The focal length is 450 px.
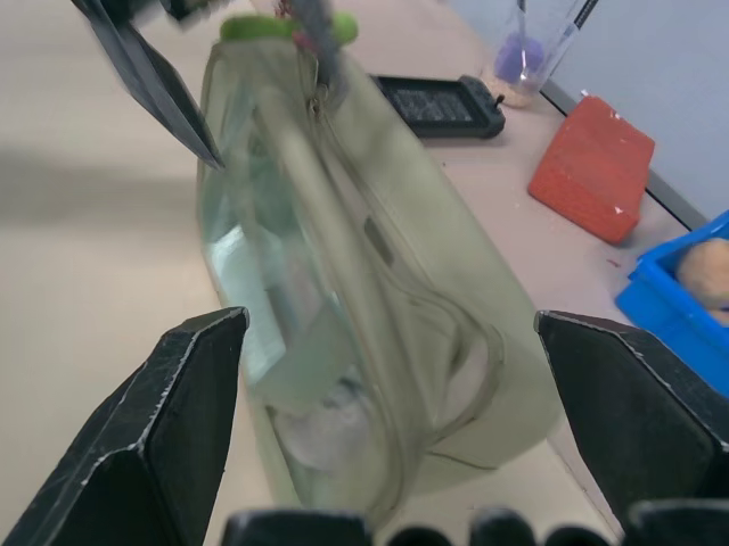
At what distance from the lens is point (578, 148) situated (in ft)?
1.759

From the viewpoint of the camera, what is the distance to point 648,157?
58.7 centimetres

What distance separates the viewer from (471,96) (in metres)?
0.554

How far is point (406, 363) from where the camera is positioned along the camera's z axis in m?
0.139

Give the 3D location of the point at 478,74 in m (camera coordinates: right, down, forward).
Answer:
(0.178, -0.301, 0.674)

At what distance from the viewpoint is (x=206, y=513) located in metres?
0.072

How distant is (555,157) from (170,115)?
440 millimetres

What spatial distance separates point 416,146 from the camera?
0.200 metres

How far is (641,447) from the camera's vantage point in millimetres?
68

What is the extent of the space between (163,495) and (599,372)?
72 mm

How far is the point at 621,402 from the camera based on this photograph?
73 mm

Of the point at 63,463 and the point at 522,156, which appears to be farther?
the point at 522,156

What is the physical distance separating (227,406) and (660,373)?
2.89 inches

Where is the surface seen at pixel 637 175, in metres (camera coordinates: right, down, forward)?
(0.335, -0.120, 0.542)

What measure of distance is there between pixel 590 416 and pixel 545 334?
0.023 meters

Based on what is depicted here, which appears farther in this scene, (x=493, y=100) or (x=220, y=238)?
(x=493, y=100)

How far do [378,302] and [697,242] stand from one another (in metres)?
0.451

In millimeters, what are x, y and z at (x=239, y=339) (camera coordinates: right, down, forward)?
(-26, 14, 99)

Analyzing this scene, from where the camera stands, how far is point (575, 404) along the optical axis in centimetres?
8.7

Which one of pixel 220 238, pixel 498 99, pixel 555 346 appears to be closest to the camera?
pixel 555 346

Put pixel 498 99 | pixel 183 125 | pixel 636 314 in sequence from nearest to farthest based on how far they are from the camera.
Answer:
pixel 183 125
pixel 636 314
pixel 498 99

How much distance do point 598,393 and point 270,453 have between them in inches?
8.10
